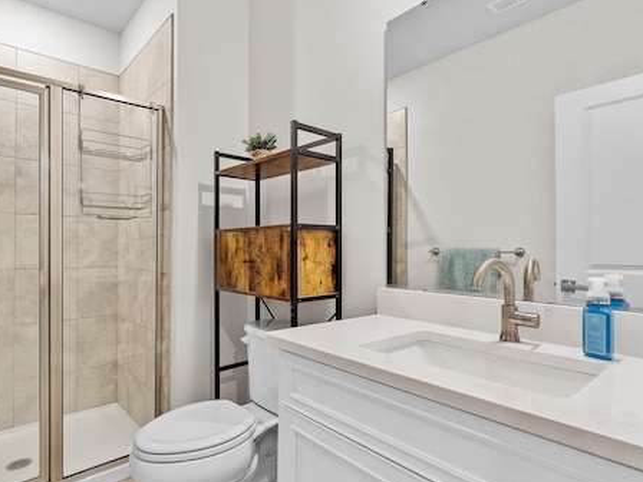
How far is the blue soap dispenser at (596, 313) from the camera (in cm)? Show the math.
Opposite edges: (598, 276), (597, 359)
Real size ≈ 17.6 cm
Size in pixels = sqrt((598 - 597)^2 + (359 - 276)^2) = 83 px
Focal length ≈ 390 px
Distance = focal length * real size / size in pixels = 390 * 17.6 / 83 = 82.7 cm
